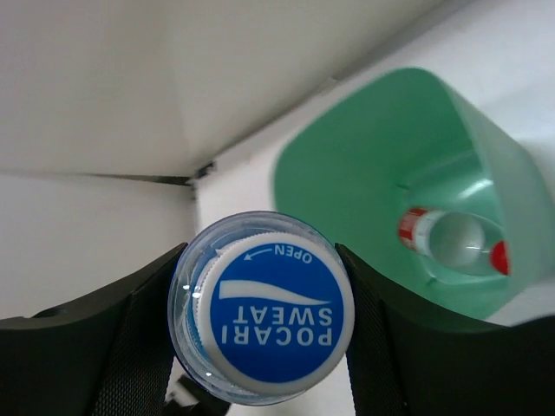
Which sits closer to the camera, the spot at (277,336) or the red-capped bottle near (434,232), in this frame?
The closer one is the spot at (277,336).
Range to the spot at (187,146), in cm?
Depth: 85.9 centimeters.
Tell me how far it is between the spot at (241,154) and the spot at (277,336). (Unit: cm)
Roughly 78.8 centimeters.
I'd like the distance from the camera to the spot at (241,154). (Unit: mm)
Depth: 858 millimeters.
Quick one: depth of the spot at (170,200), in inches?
I'd estimate 41.6 inches.
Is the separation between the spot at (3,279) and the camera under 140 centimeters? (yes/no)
Yes.
